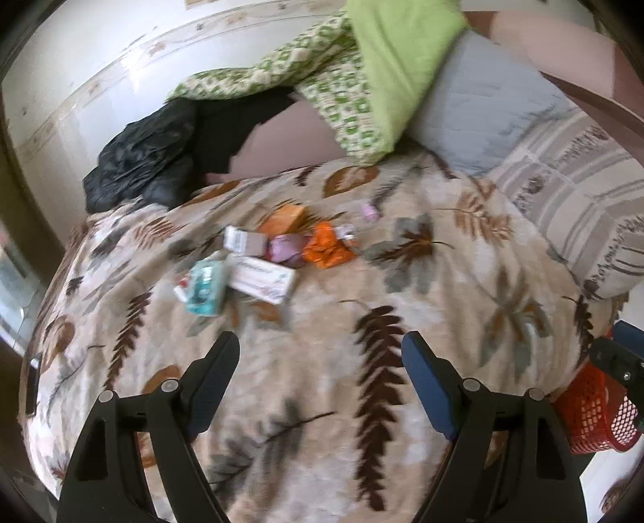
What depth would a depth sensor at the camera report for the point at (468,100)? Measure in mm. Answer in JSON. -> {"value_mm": 391}
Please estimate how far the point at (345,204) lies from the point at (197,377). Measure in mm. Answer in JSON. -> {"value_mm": 419}
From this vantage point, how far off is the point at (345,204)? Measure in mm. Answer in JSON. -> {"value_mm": 452}
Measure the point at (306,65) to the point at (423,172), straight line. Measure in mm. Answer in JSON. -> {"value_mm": 426}
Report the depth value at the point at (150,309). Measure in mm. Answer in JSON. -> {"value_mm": 314}
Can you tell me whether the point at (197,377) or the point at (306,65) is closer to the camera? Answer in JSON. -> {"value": "point at (197,377)"}
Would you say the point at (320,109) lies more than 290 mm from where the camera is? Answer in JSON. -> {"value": true}
